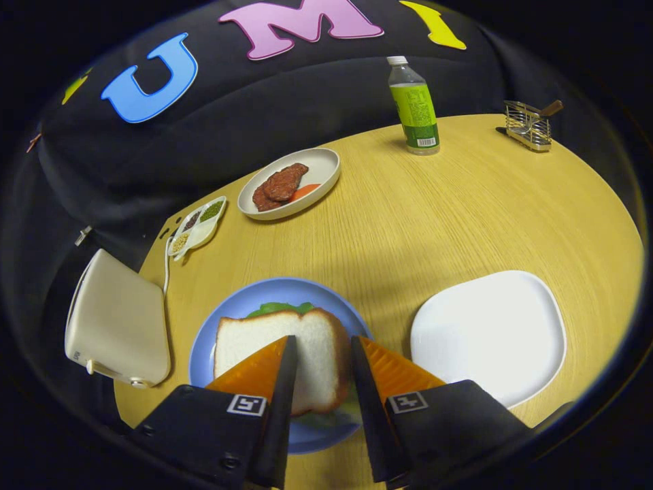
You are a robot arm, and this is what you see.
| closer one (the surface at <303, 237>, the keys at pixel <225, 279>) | No keys in view. |
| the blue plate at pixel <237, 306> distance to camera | 0.224 meters. |
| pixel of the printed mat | Not in the image. |
